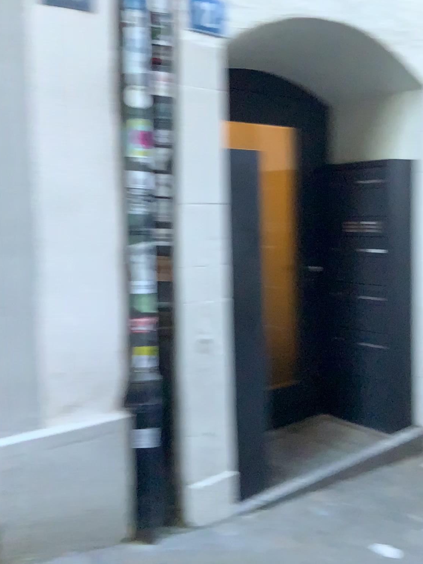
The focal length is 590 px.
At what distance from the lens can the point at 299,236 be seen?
3.85 m

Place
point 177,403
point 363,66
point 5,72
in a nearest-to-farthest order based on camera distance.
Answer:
point 5,72, point 177,403, point 363,66

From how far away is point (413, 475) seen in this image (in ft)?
11.1

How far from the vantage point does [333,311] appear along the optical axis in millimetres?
3784

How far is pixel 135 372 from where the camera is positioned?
2555mm

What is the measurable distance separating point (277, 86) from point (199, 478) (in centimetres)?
226

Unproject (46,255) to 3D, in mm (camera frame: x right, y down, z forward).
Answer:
(-614, -97, 2223)

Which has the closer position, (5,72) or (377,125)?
(5,72)

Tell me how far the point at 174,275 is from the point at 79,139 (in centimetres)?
71

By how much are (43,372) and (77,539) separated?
66 cm

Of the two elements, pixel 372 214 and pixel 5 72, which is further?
pixel 372 214

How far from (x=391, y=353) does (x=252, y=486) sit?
1489 mm

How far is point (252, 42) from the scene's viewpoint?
10.3ft

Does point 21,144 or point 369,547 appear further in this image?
point 369,547

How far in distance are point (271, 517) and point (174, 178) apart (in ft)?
5.27

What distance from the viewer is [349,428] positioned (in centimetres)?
385

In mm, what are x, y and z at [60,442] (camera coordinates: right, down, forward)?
(-578, 613, 2323)

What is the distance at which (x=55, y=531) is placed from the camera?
233 cm

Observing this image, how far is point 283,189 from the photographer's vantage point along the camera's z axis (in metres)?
2.97

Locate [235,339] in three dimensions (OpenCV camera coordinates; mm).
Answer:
(110, 260, 2706)

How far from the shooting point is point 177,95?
248cm

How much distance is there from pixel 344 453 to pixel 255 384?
957mm

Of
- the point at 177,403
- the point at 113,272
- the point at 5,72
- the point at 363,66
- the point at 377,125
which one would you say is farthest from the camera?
the point at 377,125
